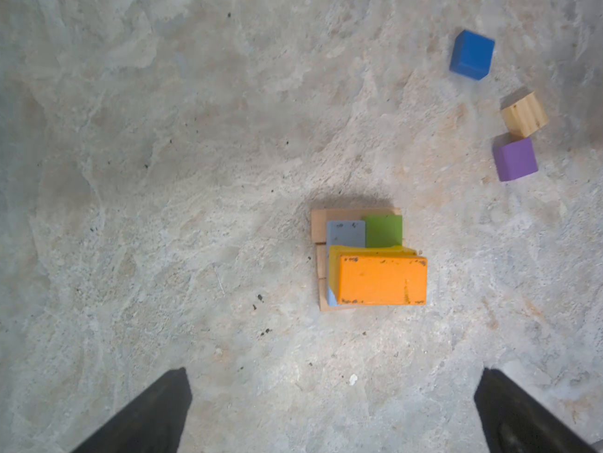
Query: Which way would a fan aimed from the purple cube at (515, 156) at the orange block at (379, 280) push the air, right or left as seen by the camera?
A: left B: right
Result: A: left
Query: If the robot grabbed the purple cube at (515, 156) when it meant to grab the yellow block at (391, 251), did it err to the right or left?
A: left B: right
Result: B: right
